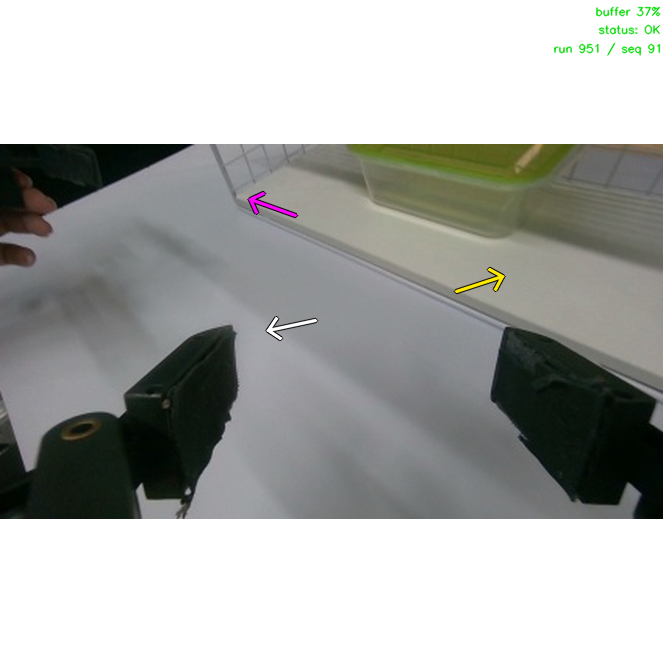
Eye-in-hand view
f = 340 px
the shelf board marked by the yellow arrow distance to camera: 9 inches
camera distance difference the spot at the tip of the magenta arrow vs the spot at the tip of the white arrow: 4 inches
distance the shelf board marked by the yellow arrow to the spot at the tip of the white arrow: 6 inches
